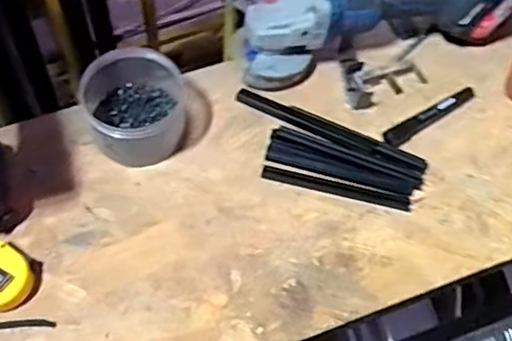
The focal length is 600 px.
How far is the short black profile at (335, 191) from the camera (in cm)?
72.0
